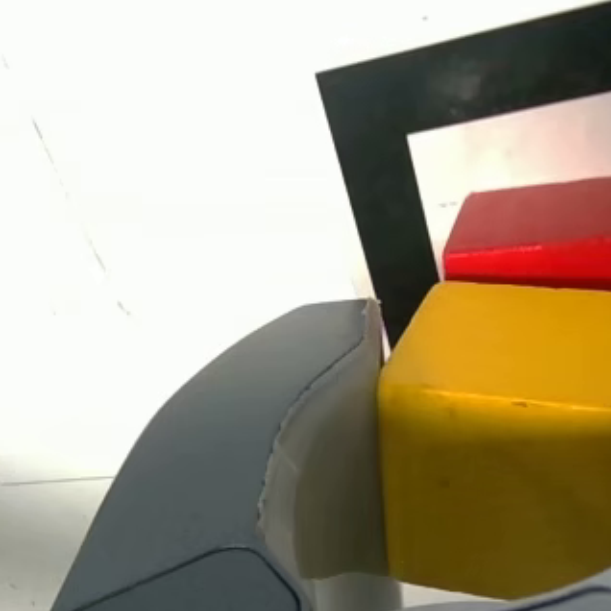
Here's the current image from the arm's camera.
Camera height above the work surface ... 18cm
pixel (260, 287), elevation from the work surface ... 0cm
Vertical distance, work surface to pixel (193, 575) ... 13cm
